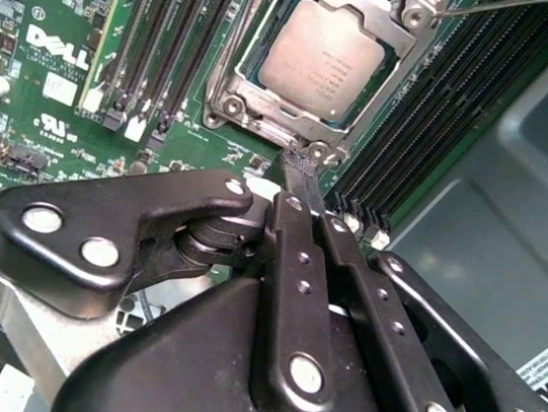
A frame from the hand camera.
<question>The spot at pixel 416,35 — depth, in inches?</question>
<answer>6.6 in</answer>
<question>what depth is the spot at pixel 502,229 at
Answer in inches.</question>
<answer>6.7 in</answer>
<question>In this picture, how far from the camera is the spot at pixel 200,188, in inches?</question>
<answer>4.1 in</answer>
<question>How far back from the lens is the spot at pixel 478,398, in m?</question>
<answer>0.090 m</answer>
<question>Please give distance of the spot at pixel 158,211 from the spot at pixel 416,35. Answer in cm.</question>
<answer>13.8 cm</answer>
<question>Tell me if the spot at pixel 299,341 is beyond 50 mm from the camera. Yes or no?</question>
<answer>yes</answer>
